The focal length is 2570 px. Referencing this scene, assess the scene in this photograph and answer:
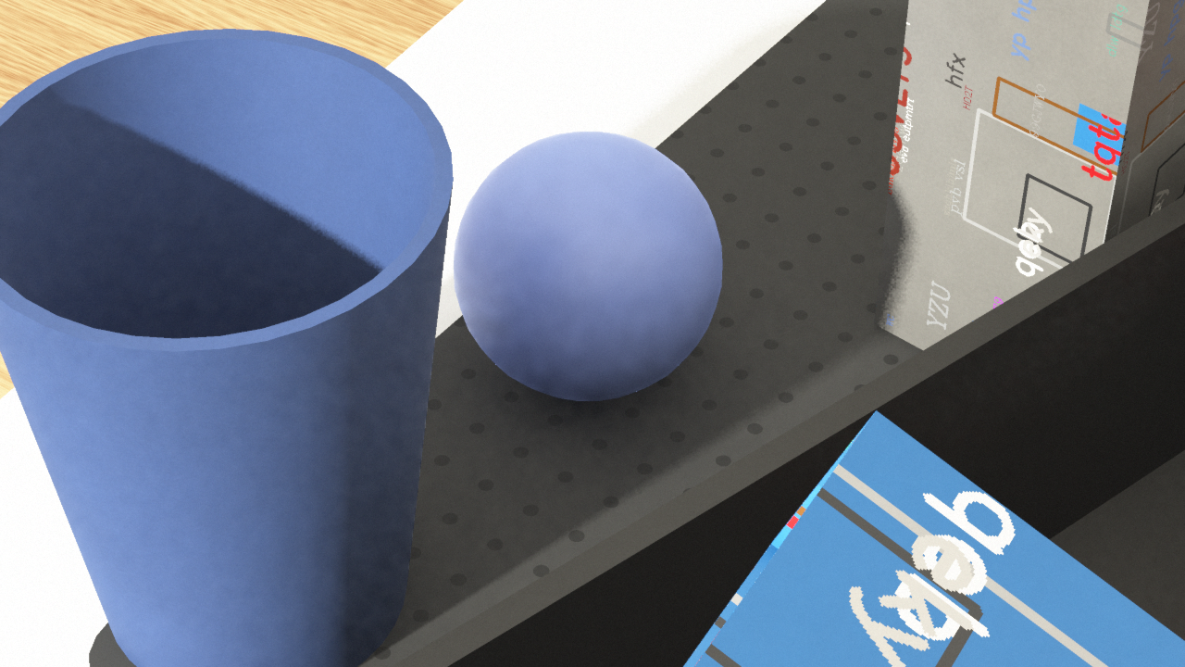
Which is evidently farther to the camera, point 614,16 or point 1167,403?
point 614,16

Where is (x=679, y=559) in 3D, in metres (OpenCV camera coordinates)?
(0.014, 0.038, 0.429)

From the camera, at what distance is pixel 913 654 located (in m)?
0.308

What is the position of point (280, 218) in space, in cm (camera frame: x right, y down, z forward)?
(-6.0, -2.2, 49.2)

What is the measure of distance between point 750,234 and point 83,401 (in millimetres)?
207

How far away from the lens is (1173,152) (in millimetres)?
516

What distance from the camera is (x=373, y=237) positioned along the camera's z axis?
482 millimetres

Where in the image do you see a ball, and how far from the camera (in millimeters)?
[587,266], 512 millimeters

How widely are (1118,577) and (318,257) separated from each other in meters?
0.171

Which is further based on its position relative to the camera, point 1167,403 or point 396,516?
point 1167,403

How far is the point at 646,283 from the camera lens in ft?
1.689

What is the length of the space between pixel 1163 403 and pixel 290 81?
0.187 m

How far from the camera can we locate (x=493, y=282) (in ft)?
1.705

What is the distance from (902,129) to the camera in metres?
0.529

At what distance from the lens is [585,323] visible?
1.689ft

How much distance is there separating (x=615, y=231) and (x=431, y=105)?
0.416ft

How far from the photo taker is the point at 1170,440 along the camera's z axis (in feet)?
1.739

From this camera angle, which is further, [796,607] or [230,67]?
[230,67]
